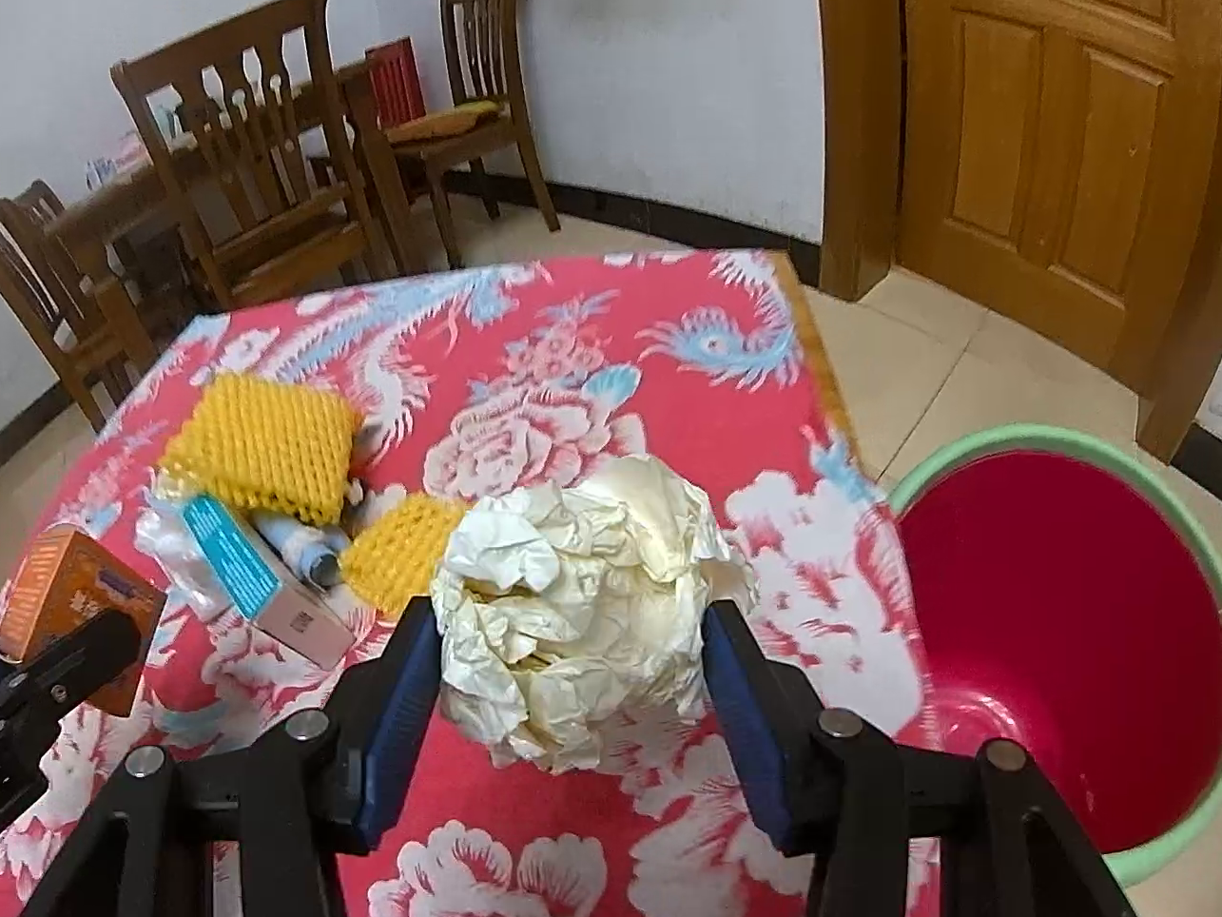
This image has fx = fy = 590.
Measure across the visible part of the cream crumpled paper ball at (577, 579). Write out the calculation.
True size ≈ 4.6 cm
Opposite edges: (548, 484), (619, 712)
Size in the image = √((619 - 548)² + (712 - 484)²) = 239 px
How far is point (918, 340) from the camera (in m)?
1.16
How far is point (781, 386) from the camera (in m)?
0.29
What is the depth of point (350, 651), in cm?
21.6
